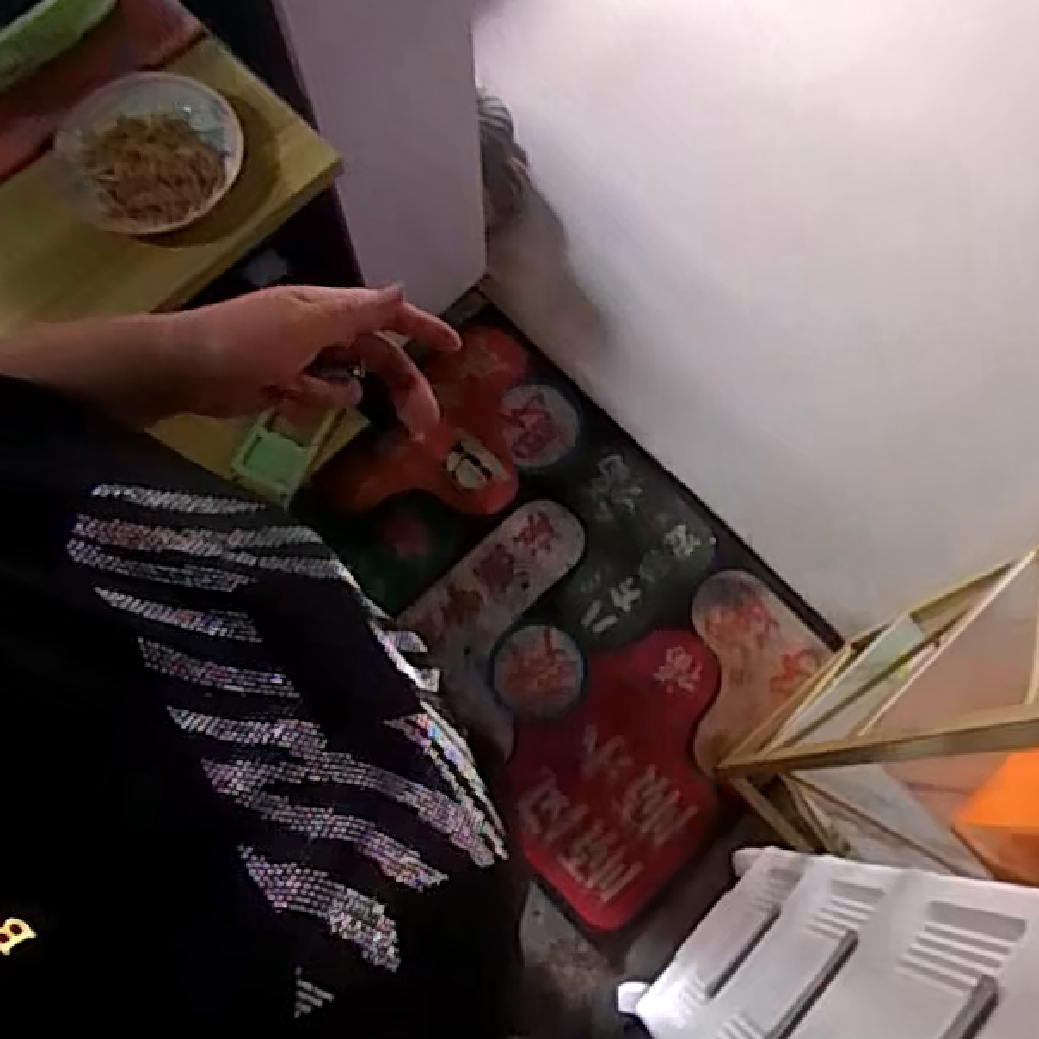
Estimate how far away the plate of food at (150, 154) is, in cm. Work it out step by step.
Opposite edges: (53, 153), (245, 153)
Real size ≈ 18.3 cm
Apparent size = 245 - 53 = 192 px
Focal length ≈ 970 px
Distance from the camera = focal length × real size / apparent size = 970 × 18.3 / 192 = 92.5 cm
